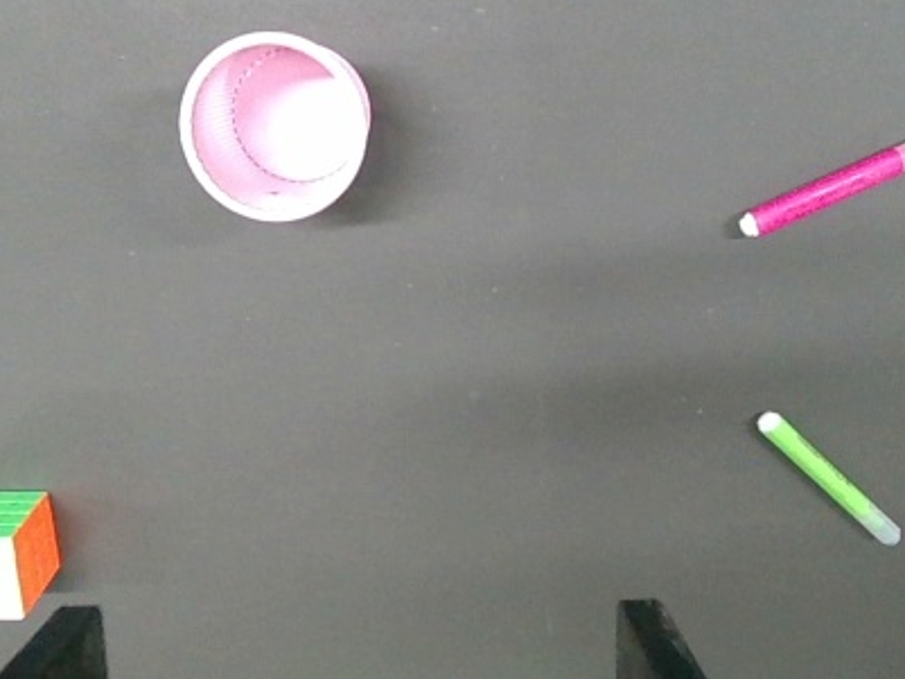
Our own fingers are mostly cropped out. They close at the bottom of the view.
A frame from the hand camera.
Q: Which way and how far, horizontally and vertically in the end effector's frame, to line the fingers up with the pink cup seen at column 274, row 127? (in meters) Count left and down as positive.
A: +0.076, -0.150
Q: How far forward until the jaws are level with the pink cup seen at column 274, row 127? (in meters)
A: 0.363
